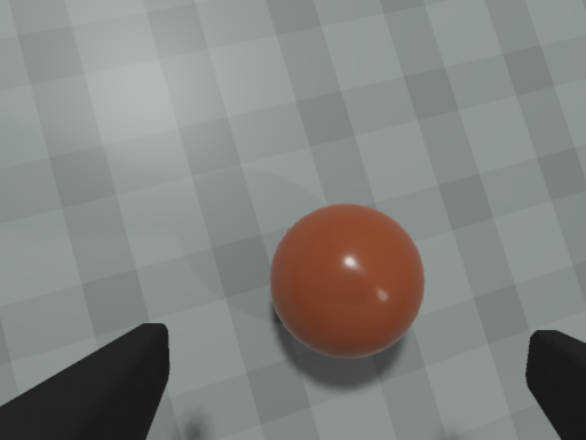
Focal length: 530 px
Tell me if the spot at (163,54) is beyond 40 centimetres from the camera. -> no
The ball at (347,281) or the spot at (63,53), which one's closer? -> the ball at (347,281)
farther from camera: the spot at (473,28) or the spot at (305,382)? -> the spot at (473,28)
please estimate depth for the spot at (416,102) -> 18 centimetres
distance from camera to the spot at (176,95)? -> 17 centimetres
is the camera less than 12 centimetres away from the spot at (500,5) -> no
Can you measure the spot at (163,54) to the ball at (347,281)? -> 10 centimetres
